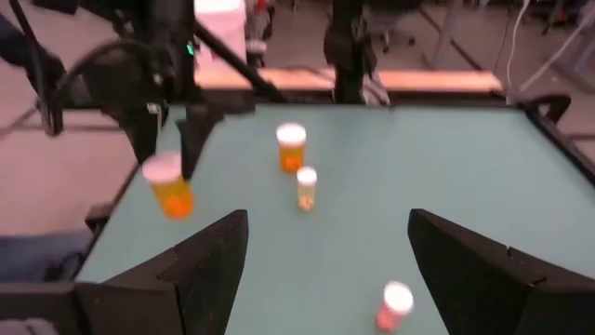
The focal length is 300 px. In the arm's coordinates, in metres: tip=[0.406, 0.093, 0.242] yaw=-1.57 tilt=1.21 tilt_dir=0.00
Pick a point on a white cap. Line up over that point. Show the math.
White cap: pixel (162, 167)
Spot straight below the gripper: below the picture
Gap right in the picture ≈ -0.156 m
Gap up in the picture ≈ 0.167 m
Picture right, in the arm's axes = (cos(yaw), sin(yaw)) = (cos(-1.57), sin(-1.57)) = (0.001, -1.000)
Picture up, in the arm's axes = (-sin(yaw), cos(yaw)) = (1.000, 0.001)
Move = gap right × picture right + gap up × picture up = -0.156 × (0.001, -1.000) + 0.167 × (1.000, 0.001) = (0.167, 0.156) m
Target = tip + move = (0.406, 0.093) + (0.167, 0.156) = (0.573, 0.249) m
Length of the move = √(0.167² + 0.156²) = 0.229 m
Lined up before the move (within 0.02 m)? 0.229 ≥ 0.02, so no
